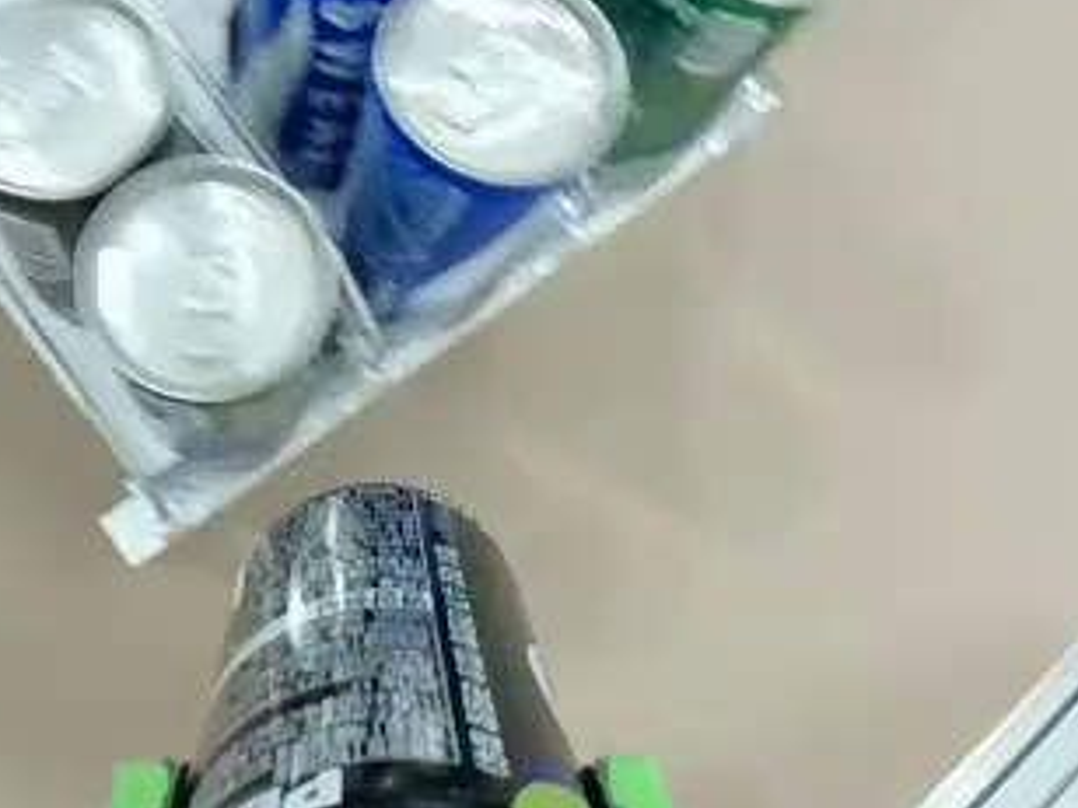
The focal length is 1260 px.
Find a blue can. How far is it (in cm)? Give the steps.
Location: (498, 71)
Opposite edges: (383, 32), (528, 211)
Span in the image = √((528 − 383)² + (211 − 32)²) = 230 px
Actual span ≈ 4.8 cm
Depth = focal length × actual span / span in the image = 1260 × 4.8 / 230 = 26.3 cm
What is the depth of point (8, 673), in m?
0.358
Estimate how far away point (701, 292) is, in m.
0.403
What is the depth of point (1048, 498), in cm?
40.9
